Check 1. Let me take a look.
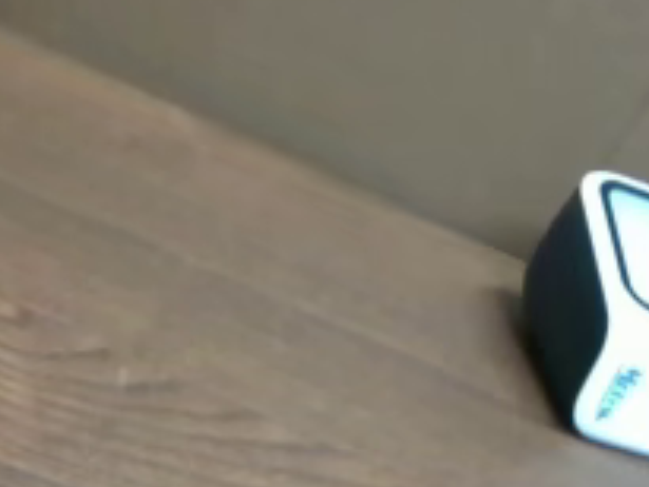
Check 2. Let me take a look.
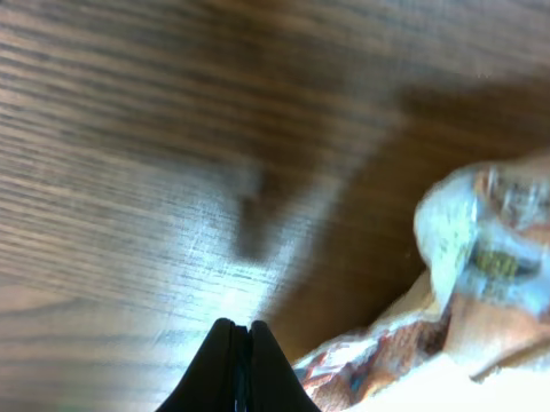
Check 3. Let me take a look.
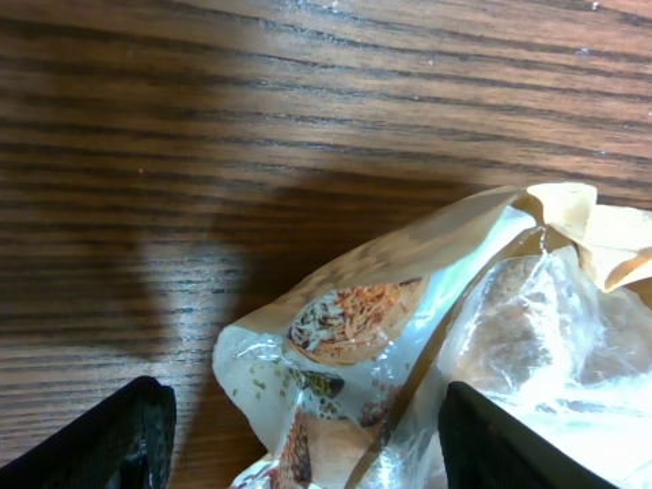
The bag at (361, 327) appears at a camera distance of 3.3 inches.
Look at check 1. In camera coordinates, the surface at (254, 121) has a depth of 25.2 inches.
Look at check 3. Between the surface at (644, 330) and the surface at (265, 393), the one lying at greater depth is the surface at (644, 330).
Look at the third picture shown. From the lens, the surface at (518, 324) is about 4.0 inches away.
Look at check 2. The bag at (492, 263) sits 3.2 inches from the camera.
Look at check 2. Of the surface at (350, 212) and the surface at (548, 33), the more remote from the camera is the surface at (350, 212).
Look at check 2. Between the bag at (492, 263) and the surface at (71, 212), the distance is 4.1 inches.
